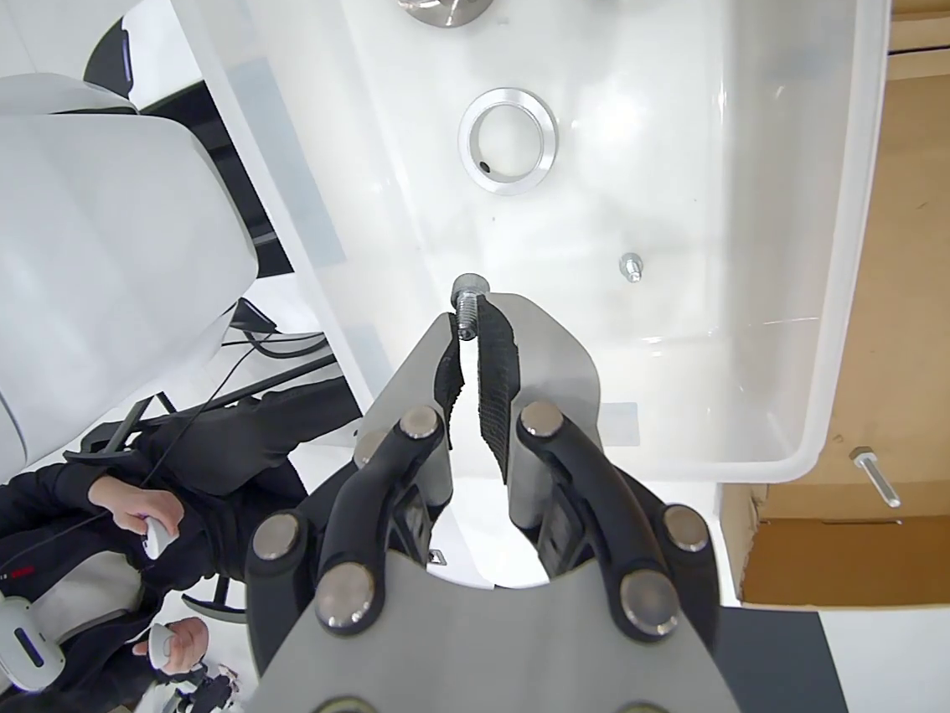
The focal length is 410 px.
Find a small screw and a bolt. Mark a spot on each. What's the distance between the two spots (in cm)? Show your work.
Small screw: at (466, 297), depth ≈ 13.0 cm
Bolt: at (875, 475), depth ≈ 24.0 cm
Gap across the image ≈ 27.3 cm
Depth gap = 24.0 - 13.0 = 11.0 cm
Distance = √(gap across the image² + depth gap²) = √(27.3² + 11.0²) = 29.4 cm
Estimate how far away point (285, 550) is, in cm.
6.7
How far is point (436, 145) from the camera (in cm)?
21.7
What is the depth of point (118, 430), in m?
0.85
